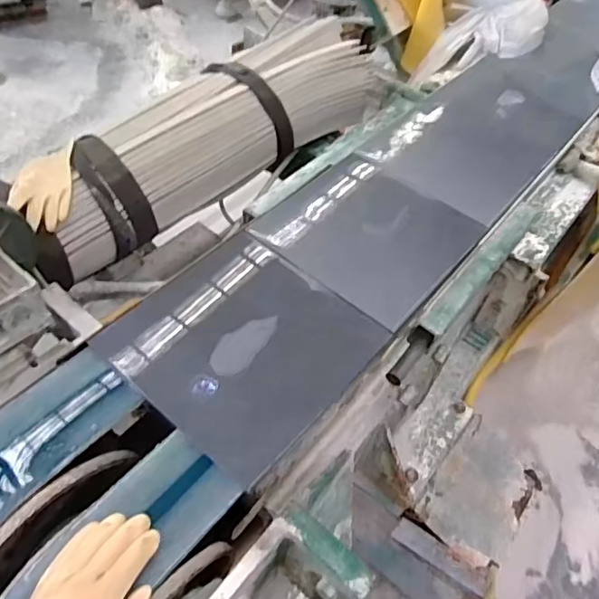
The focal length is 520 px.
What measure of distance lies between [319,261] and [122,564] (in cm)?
49.4

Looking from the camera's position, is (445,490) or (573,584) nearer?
(445,490)

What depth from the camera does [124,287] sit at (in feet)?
2.830

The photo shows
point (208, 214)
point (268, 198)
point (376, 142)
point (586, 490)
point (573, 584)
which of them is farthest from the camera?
point (208, 214)

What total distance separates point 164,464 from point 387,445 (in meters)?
0.412

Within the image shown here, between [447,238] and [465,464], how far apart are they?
465mm

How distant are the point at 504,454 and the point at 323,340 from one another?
56.7 cm

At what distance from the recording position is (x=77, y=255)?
0.982 metres

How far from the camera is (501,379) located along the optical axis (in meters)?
1.590

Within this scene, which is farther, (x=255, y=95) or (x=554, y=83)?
(x=554, y=83)

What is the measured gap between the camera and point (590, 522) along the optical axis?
1.375 meters

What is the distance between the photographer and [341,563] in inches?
24.05

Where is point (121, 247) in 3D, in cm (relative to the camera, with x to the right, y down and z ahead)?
(-35.3, -10.3, 104.0)

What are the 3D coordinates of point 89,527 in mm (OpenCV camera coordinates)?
(-229, 249, 571)

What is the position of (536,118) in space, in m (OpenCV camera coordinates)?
(0.536, -0.411, 1.186)

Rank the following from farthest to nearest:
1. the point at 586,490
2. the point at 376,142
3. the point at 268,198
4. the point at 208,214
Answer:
the point at 208,214 > the point at 586,490 > the point at 376,142 > the point at 268,198

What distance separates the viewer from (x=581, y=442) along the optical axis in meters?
1.502

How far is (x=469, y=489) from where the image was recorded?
102.8 centimetres

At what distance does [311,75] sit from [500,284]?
0.628 meters

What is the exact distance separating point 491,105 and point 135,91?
1.773 meters

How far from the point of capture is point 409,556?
1.059 metres

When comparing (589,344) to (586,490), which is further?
(589,344)

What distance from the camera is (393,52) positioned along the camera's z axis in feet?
4.953
